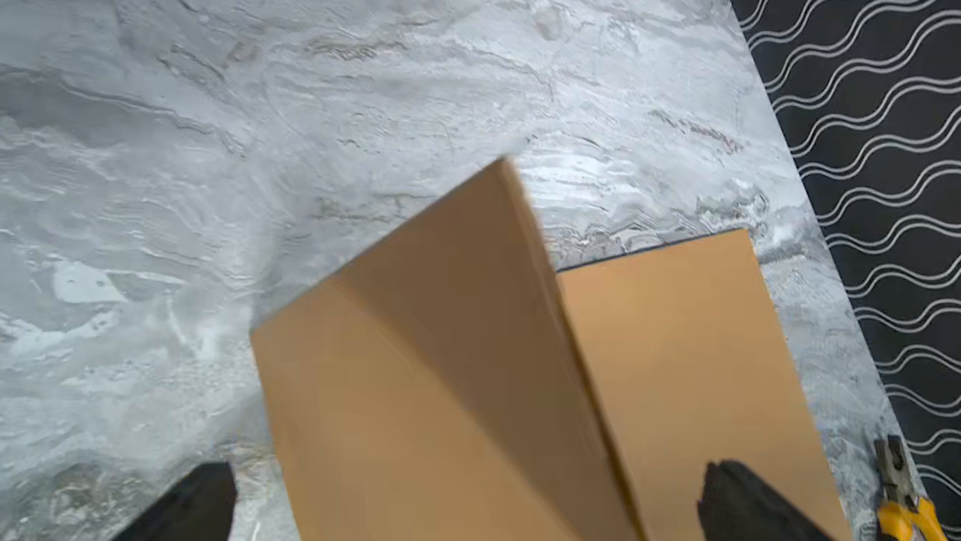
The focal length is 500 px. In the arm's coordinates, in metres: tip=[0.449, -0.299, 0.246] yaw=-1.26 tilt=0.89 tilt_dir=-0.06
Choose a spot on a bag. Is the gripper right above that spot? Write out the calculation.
Bag: pixel (452, 448)
Going straight down, the gripper lands at: (344, 444)
Offset right in the picture ≈ 0.022 m
Offset up in the picture ≈ 0.002 m
Picture right, in the arm's axes = (cos(yaw), sin(yaw)) = (cos(-1.26), sin(-1.26)) = (0.306, -0.952)
Picture up, in the arm's axes = (-sin(yaw), cos(yaw)) = (0.952, 0.306)
Move = offset right × picture right + offset up × picture up = 0.022 × (0.306, -0.952) + 0.002 × (0.952, 0.306) = (0.009, -0.020) m
New position = tip + move = (0.449, -0.299) + (0.009, -0.020) = (0.458, -0.319) m
Distance to move = √(0.009² + (-0.020)²) = 0.022 m
Lined up (within 0.02 m)? 0.022 ≥ 0.02, so no
